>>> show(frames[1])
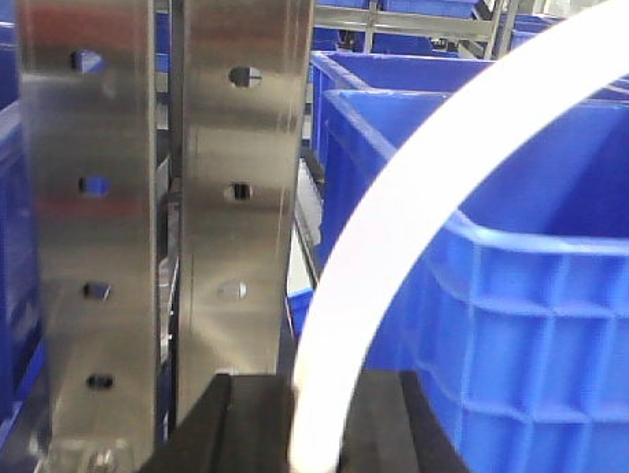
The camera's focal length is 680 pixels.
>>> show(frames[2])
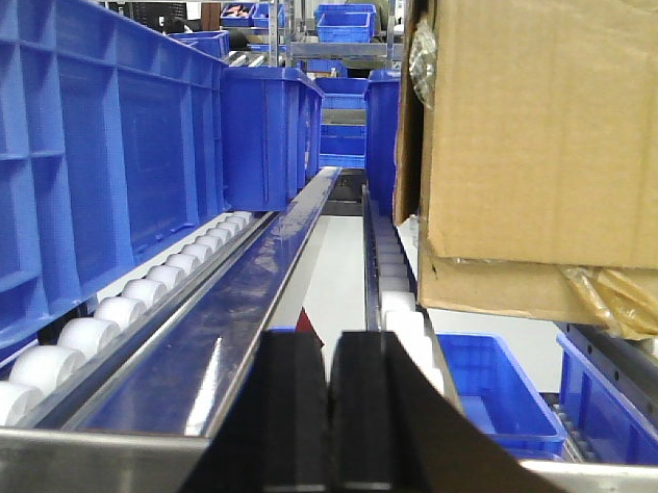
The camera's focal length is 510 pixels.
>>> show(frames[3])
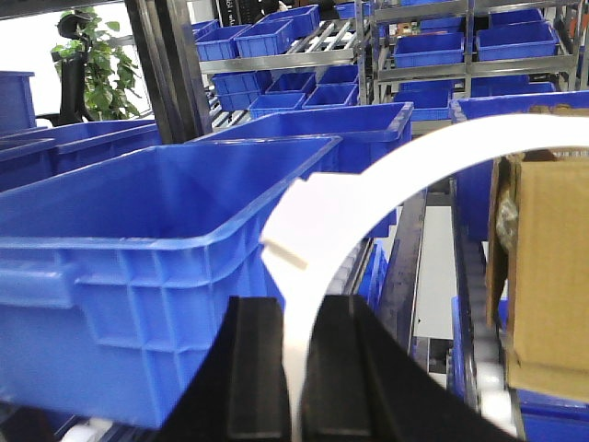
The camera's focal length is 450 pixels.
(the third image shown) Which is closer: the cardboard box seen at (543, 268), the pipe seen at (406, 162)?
It looks like the pipe is nearer.
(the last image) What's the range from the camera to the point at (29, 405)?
0.386 meters or so.
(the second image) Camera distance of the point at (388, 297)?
0.353 meters from the camera.
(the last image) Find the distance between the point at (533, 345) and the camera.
About 0.332 meters from the camera.
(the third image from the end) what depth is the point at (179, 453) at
Approximately 0.091 meters.
